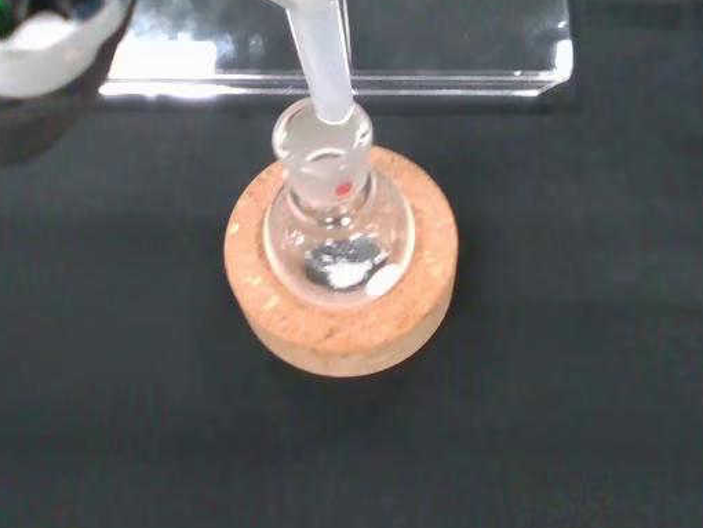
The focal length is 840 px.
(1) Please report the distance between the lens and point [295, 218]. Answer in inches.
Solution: 10.2 in
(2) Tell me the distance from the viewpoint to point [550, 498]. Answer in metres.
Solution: 0.271 m
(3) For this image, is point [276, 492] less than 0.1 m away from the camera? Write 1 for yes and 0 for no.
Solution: 0
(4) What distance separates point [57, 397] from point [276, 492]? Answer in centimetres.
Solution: 8.4 cm
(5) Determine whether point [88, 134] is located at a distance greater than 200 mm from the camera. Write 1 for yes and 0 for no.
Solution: 1
